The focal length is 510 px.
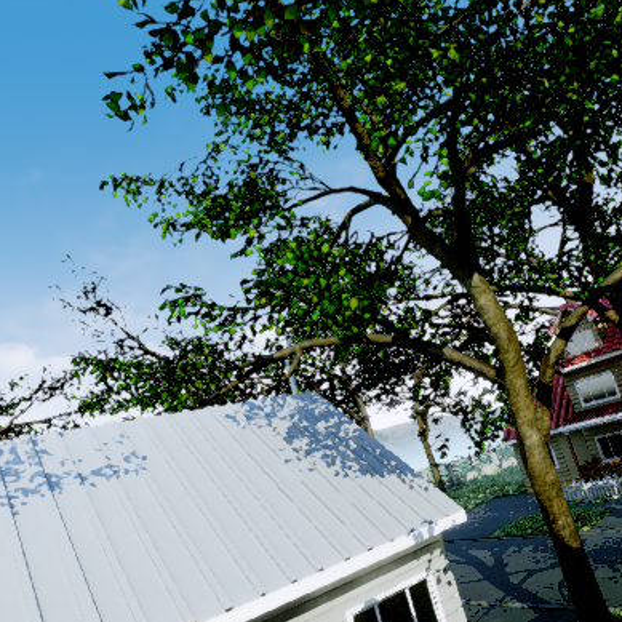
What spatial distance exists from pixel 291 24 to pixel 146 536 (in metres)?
9.62

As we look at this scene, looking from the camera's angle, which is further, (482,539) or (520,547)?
(482,539)

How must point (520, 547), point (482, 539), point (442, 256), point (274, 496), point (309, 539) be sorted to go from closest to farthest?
point (309, 539) → point (274, 496) → point (442, 256) → point (520, 547) → point (482, 539)

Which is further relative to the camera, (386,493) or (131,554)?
(386,493)

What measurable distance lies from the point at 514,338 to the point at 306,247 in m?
5.00

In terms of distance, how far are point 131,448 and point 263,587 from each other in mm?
3755

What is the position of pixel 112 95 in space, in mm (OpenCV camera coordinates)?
(-2275, -2428, 6384)

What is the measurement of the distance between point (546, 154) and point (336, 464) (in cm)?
682

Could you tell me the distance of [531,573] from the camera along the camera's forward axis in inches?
583

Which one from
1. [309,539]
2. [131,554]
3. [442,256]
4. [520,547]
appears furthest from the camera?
[520,547]

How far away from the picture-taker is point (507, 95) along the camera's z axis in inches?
384

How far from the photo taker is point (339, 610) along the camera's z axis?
24.1 ft

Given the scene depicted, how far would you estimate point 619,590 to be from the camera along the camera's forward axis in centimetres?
1160

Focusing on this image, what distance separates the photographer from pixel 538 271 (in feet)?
48.5

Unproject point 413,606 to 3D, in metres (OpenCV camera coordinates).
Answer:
(1.75, 5.08, 8.11)

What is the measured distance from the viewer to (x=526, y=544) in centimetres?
1841

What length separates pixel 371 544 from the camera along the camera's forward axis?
7.65 meters

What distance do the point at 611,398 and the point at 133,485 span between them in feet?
80.8

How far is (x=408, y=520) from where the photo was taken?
836 cm

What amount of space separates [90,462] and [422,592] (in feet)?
20.1

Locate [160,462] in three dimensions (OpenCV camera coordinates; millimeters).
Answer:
(-2619, 2692, 8757)

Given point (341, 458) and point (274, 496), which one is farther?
point (341, 458)

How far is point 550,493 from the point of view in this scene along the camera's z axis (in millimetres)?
9644
